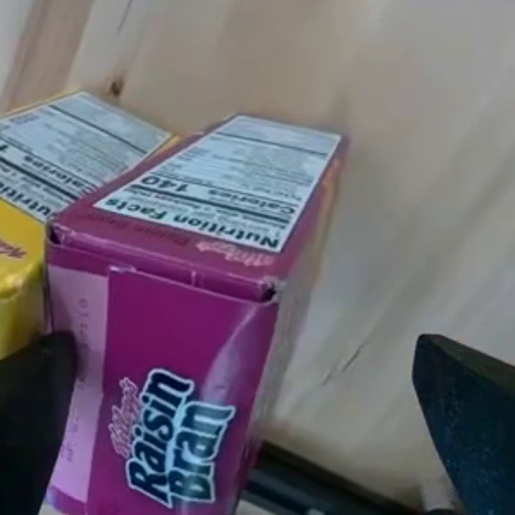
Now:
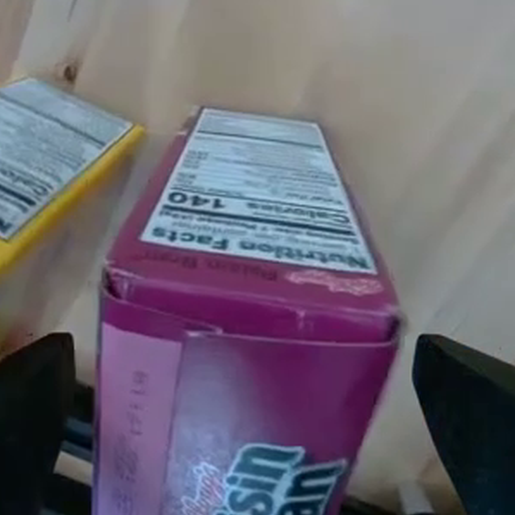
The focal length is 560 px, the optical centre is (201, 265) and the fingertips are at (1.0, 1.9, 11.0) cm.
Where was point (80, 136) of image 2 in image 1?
[124, 145]
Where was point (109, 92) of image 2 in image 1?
[152, 104]
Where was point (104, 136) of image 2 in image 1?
[145, 145]
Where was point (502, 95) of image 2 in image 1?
out of view
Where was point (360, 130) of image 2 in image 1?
[385, 139]
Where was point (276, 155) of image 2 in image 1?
[273, 157]
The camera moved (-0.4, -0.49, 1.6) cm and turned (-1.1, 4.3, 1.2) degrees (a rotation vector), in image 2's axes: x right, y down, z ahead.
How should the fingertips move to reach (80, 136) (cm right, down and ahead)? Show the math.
Match in image 1: (124, 145)
Lens distortion: small
With the camera's turn undone = (124, 145) rotated by (1.1, -4.3, -1.2) degrees = (78, 134)
Disparity in x = 78 - 80 = -2 px, too small to triangulate
Depth ~ 15.3 cm
Right of the camera = (x - centre x) * depth / focal length = (80 - 201) * 15.3 / 560 = -3.3 cm
Down from the camera = (y - centre y) * depth / focal length = (136 - 265) * 15.3 / 560 = -3.5 cm
Offset = (right, down, depth) - fingertips = (-3.3, -3.5, 15.3) - (1.0, 1.9, 11.0) = (-4.3, -5.4, 4.3) cm
Would the fingertips close on that exact spot? no
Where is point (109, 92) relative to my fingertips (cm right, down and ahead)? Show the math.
Match in image 1: (152, 104)
Lens distortion: small
With the camera's turn undone = (152, 104) rotated by (1.1, -4.3, -1.2) degrees = (105, 92)
Disparity in x = 105 - 109 = -4 px, too small to triangulate
Depth ~ 18.5 cm
Right of the camera = (x - centre x) * depth / focal length = (109 - 201) * 18.5 / 560 = -3.0 cm
Down from the camera = (y - centre y) * depth / focal length = (92 - 265) * 18.5 / 560 = -5.7 cm
Offset = (right, down, depth) - fingertips = (-3.0, -5.7, 18.5) - (1.0, 1.9, 11.0) = (-4.0, -7.6, 7.5) cm
Would the fingertips close on that exact spot? no
